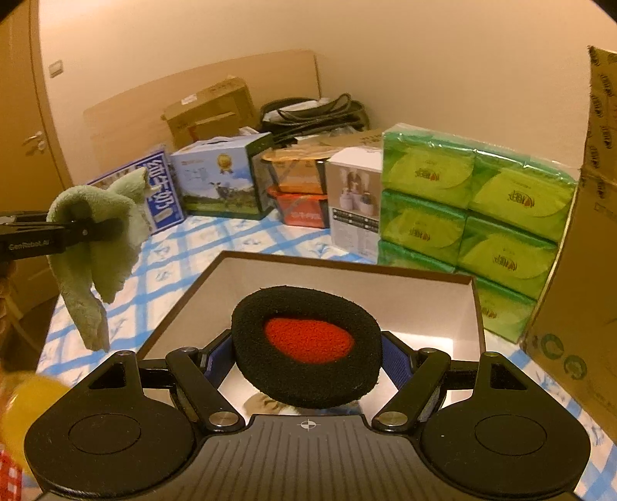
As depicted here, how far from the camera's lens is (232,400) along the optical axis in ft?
1.099

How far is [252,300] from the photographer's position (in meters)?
0.160

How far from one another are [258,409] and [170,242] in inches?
21.37

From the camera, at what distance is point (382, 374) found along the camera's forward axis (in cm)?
33.0

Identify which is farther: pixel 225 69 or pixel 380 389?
pixel 225 69

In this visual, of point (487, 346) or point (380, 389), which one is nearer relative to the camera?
point (380, 389)

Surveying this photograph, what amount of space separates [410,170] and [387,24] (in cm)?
100.4

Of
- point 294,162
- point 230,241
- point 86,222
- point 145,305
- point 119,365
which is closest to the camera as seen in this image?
point 119,365

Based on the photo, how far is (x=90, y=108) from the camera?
0.996m

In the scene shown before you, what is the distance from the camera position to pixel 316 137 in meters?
1.104

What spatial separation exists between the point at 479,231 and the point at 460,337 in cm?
13.7

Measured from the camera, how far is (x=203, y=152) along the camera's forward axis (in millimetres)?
666

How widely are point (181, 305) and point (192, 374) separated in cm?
27.6

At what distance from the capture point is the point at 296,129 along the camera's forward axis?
109.0 cm

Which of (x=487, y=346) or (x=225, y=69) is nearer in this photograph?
(x=487, y=346)

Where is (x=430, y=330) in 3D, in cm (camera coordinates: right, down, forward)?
(16.8, 9.0, 36.7)

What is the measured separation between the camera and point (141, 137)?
3.924 feet

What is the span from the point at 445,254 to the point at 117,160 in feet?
5.087

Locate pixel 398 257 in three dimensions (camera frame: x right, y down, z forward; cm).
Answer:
(14.0, -1.4, 43.2)

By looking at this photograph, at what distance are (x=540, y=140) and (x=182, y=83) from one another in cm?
155.2

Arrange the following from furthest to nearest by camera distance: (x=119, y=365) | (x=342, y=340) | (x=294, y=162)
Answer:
(x=294, y=162) → (x=342, y=340) → (x=119, y=365)

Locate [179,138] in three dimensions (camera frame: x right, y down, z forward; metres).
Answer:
(-0.610, -0.606, 1.171)

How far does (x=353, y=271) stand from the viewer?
1.147 feet
